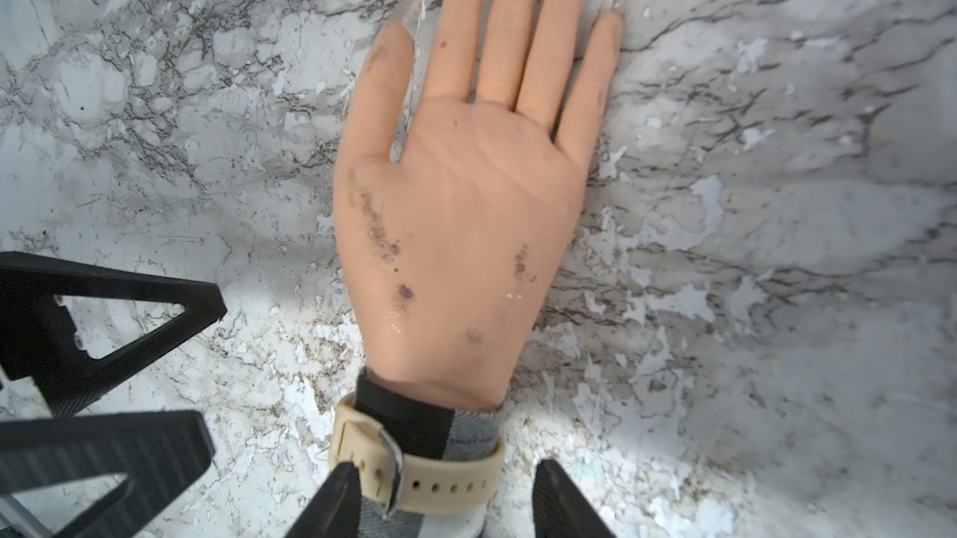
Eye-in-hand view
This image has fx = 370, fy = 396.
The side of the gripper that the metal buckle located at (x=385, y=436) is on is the left.
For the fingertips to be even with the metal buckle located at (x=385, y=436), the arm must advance 0.5 inches.
